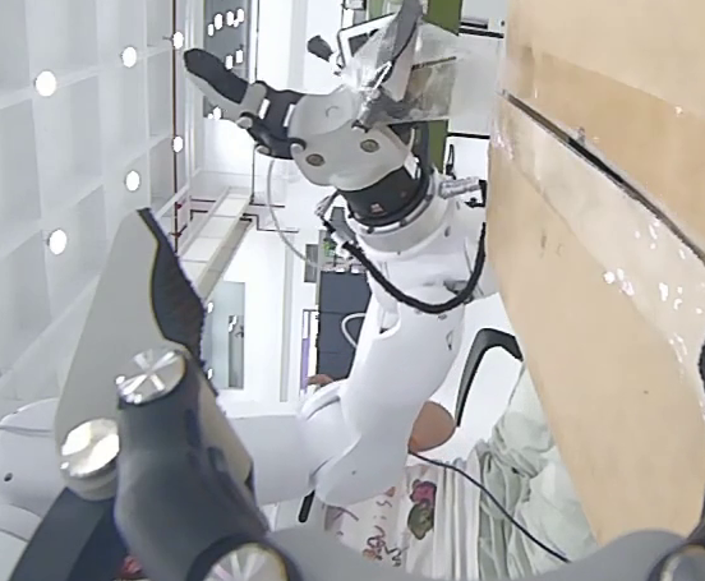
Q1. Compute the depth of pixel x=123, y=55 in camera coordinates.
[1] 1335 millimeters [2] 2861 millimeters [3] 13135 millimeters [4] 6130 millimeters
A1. [4] 6130 millimeters

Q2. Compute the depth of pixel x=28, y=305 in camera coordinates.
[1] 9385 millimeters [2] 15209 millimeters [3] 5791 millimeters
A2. [3] 5791 millimeters

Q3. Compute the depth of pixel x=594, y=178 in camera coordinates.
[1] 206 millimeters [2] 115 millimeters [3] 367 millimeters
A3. [1] 206 millimeters

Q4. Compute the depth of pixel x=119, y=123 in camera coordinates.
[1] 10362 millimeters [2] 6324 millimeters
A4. [2] 6324 millimeters

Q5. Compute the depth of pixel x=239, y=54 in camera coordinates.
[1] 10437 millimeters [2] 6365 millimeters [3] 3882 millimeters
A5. [2] 6365 millimeters

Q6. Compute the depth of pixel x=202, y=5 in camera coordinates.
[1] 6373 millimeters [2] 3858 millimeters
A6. [1] 6373 millimeters

